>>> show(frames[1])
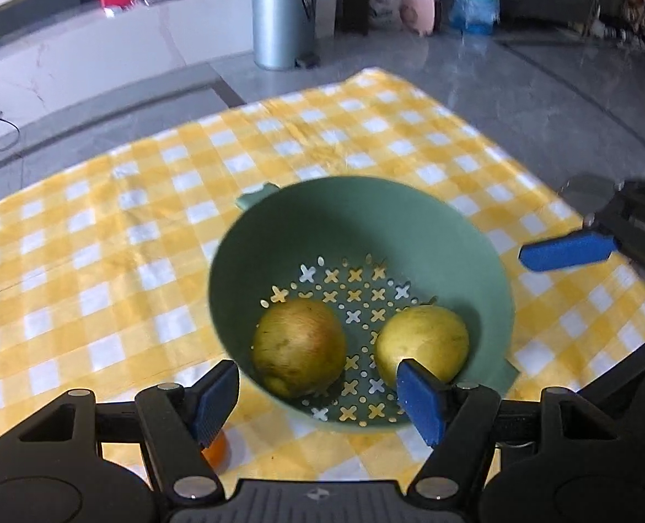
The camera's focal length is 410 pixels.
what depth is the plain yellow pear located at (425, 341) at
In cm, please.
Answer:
25.3 cm
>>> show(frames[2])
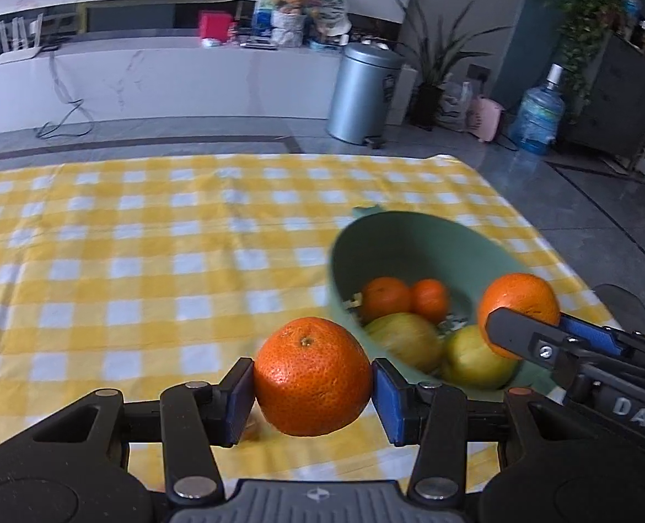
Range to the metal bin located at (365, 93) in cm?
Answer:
154.8 cm
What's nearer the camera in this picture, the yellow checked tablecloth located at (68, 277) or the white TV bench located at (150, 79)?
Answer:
the yellow checked tablecloth
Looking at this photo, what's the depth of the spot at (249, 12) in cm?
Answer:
161.8 cm
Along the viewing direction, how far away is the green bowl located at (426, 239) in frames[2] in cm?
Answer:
38.9 cm
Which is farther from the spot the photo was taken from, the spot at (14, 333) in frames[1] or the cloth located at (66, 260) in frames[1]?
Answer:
the cloth located at (66, 260) in frames[1]
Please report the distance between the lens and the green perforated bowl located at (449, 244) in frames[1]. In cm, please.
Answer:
31.1 cm
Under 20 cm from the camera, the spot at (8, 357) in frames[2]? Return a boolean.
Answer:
false
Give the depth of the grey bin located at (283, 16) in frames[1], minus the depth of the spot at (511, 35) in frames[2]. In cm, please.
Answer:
-72.6 cm
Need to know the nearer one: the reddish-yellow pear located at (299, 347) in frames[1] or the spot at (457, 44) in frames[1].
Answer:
the reddish-yellow pear located at (299, 347) in frames[1]
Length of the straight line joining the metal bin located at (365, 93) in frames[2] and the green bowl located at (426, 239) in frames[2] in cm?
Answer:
133.2 cm
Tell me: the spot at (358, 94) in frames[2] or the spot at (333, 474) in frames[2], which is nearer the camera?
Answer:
the spot at (333, 474) in frames[2]
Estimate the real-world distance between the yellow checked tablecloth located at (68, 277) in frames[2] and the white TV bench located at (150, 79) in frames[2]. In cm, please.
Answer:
140.3 cm
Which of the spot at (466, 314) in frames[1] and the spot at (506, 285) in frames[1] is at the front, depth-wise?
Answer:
the spot at (506, 285) in frames[1]
